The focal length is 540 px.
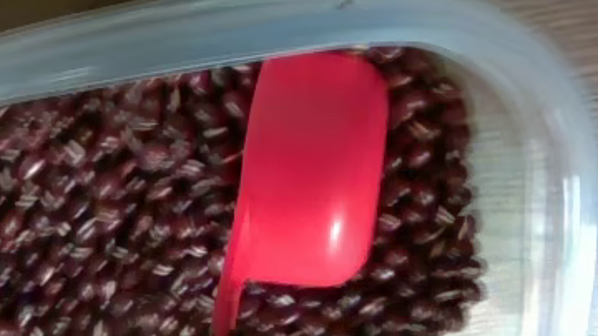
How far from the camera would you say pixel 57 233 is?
5.31 inches

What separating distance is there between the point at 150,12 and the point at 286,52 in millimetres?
25

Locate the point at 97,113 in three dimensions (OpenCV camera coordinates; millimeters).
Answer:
(-48, -13, 125)

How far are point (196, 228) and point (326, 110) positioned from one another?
4.5cm

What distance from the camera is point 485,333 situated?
0.20m

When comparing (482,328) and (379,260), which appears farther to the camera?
(482,328)

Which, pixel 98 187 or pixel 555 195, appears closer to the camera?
pixel 555 195

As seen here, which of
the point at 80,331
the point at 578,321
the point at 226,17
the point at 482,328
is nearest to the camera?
the point at 226,17

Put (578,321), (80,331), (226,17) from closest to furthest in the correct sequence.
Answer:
1. (226,17)
2. (578,321)
3. (80,331)

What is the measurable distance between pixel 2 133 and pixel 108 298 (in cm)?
5.2

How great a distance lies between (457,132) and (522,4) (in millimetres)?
58

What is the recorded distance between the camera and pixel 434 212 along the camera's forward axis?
0.13 m

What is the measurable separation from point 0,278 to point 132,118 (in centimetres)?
5.9

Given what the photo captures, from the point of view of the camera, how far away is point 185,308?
14.1cm

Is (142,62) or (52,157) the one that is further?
(52,157)

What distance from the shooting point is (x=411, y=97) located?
12.1 centimetres

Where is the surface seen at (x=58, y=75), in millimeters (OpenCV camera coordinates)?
(-45, -17, 96)

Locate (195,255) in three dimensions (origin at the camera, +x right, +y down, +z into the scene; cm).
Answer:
(-2.7, 2.2, 13.4)

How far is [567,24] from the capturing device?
0.533 ft

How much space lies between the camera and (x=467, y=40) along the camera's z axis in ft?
0.30

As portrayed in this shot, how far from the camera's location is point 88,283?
0.460 feet

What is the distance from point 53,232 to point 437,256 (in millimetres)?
97

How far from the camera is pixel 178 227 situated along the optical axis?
5.22 inches
